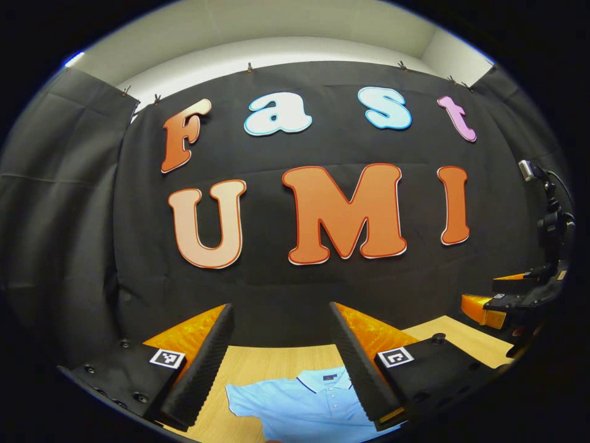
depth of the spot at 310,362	48 centimeters
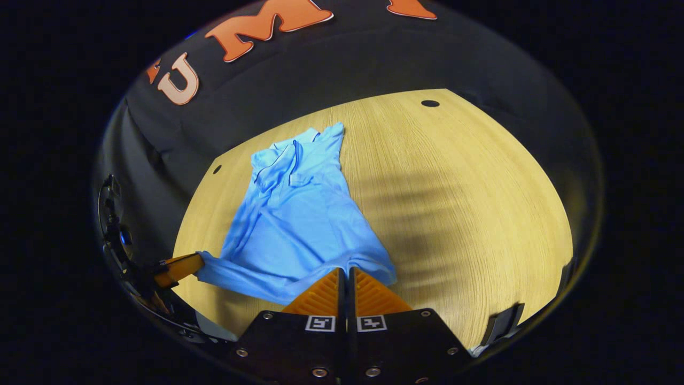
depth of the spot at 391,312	8 centimeters
